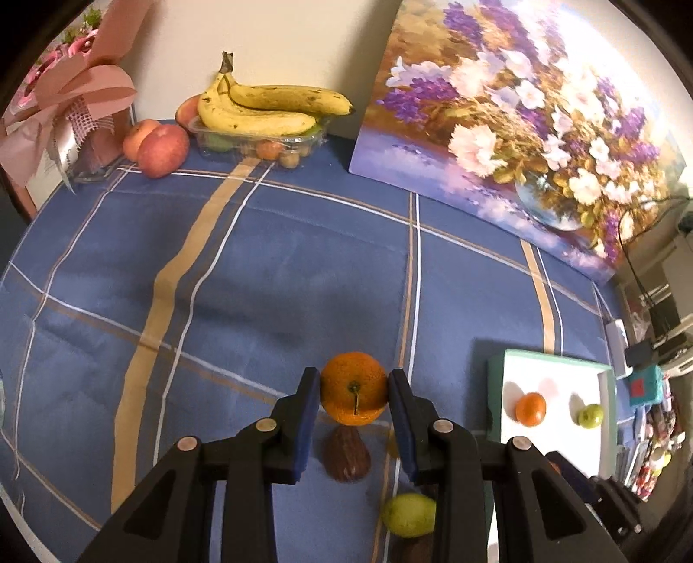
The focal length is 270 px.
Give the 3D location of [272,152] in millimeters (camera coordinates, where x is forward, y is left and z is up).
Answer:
(293, 101, 196)

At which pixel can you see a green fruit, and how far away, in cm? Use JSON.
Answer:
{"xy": [409, 515], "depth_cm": 14.5}

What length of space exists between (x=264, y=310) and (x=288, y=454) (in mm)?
166

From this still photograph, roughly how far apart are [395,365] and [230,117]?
13.43 inches

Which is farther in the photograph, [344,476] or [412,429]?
[344,476]

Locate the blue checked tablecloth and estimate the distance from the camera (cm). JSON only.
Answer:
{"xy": [277, 277], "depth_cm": 23.6}

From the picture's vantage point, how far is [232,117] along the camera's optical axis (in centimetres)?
24.5

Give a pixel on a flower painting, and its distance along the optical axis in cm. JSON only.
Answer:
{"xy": [520, 121], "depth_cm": 22.4}

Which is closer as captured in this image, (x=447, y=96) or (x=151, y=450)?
(x=151, y=450)

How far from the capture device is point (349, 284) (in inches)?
9.80

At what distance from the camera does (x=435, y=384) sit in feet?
0.743

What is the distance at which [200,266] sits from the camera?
222mm

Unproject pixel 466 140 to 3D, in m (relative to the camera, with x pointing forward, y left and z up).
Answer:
(0.267, -0.146, 0.206)

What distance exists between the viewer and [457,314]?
0.859ft

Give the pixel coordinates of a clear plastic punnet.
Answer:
(260, 145)

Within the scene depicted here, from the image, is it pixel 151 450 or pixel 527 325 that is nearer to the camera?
pixel 151 450

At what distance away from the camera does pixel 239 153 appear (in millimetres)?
302

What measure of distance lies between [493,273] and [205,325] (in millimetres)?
324

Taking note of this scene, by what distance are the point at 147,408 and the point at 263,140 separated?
32.3 centimetres

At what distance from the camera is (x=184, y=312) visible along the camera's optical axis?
0.201 metres

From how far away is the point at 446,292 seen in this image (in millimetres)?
270
